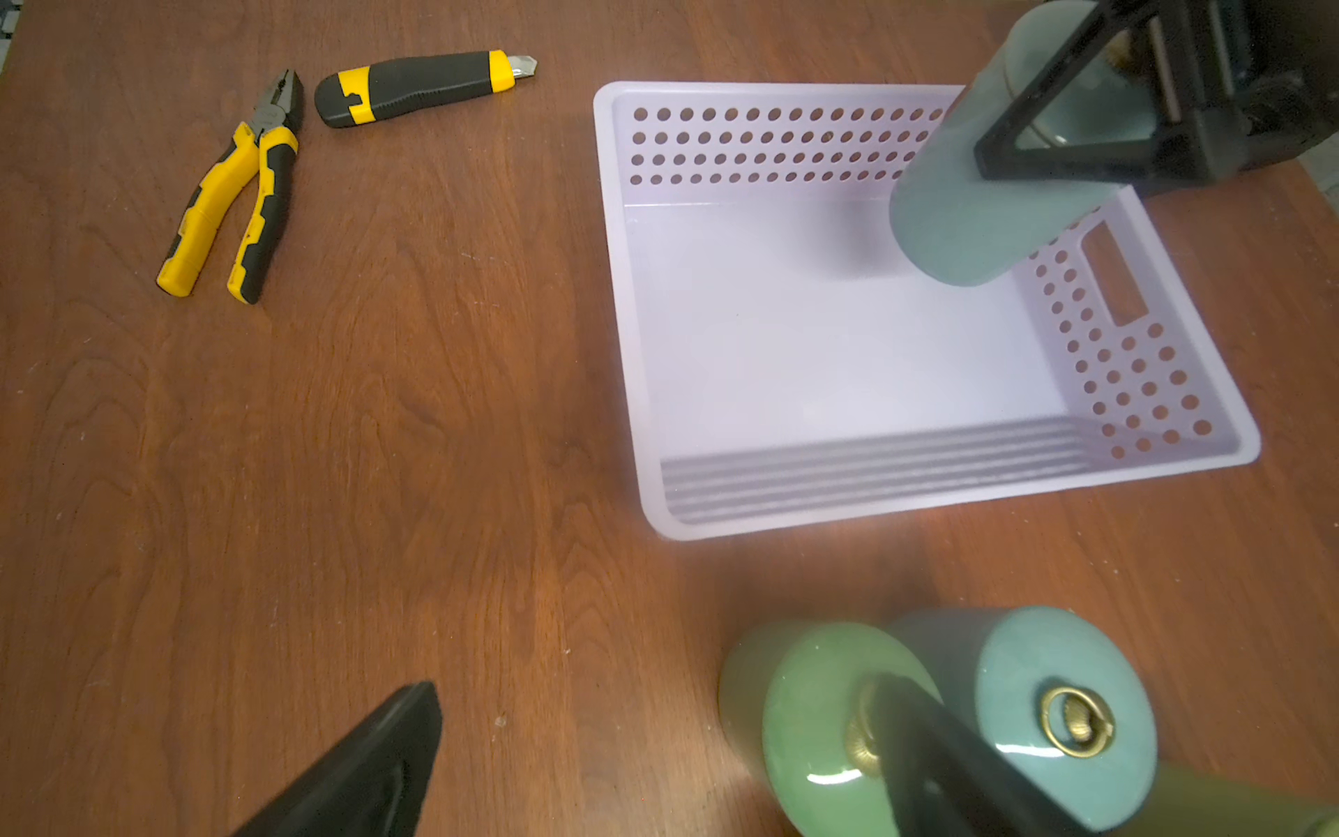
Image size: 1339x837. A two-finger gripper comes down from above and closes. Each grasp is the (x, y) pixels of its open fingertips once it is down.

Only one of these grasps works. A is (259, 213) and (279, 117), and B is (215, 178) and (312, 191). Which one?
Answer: B

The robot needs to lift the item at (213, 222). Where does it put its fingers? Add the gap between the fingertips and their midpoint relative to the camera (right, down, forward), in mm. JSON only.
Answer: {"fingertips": [[206, 160], [331, 167]], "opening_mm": 79, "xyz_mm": [-270, -173, 325]}

